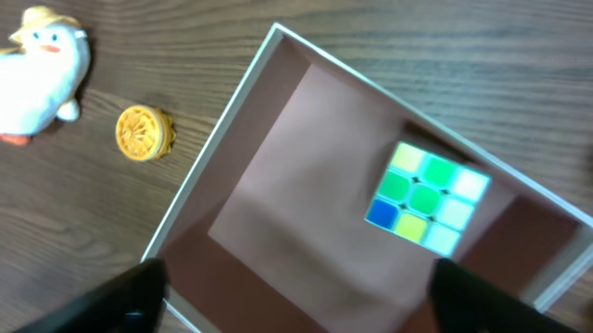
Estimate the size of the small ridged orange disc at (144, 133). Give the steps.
Real size ~ 5.4 cm
Opposite edges: (116, 133), (174, 133)
Size in the image = 174 - 116 = 58 px
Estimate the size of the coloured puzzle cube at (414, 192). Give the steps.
Real size ~ 5.5 cm
Opposite edges: (383, 178), (469, 218)
Size in the image = sqrt((469 - 383)**2 + (218 - 178)**2) = 95 px
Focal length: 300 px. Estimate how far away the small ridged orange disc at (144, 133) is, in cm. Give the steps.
Distance from the camera = focal length * real size / size in the image = 300 * 5.4 / 58 = 27.9 cm
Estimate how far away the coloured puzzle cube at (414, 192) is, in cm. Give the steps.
Distance from the camera = focal length * real size / size in the image = 300 * 5.5 / 95 = 17.4 cm
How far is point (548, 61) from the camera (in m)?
0.21
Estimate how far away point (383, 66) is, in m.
0.24
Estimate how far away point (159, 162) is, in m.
0.30
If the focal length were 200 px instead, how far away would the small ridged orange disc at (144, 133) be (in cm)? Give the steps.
Distance from the camera = focal length * real size / size in the image = 200 * 5.4 / 58 = 18.6 cm
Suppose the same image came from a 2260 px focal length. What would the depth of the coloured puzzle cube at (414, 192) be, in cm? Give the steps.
Distance from the camera = focal length * real size / size in the image = 2260 * 5.5 / 95 = 130.8 cm
